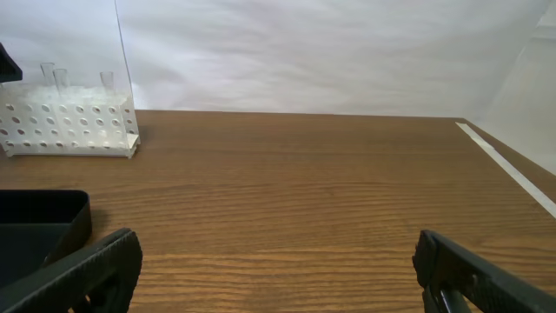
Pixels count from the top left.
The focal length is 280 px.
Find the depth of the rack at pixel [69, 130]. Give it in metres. 0.419
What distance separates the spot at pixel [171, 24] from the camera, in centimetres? 51.6
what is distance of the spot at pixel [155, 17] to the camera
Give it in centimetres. 50.7
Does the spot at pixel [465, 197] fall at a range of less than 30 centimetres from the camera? No
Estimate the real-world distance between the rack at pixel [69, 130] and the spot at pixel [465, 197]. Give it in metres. 0.599
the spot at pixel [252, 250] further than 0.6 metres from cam No
